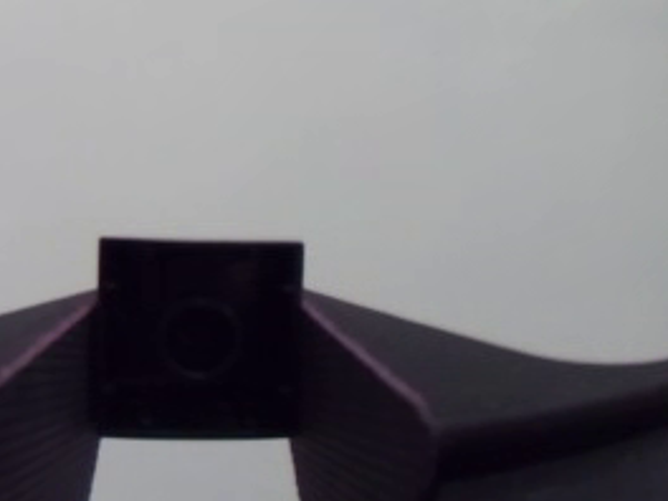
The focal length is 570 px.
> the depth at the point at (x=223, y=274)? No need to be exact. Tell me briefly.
9 cm or so.
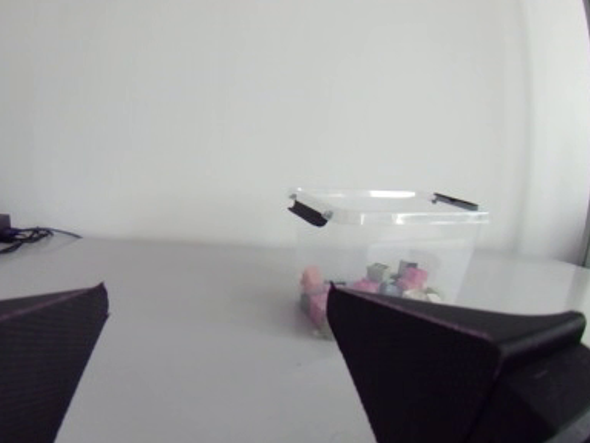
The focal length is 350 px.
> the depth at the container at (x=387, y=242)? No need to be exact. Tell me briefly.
41 cm or so.
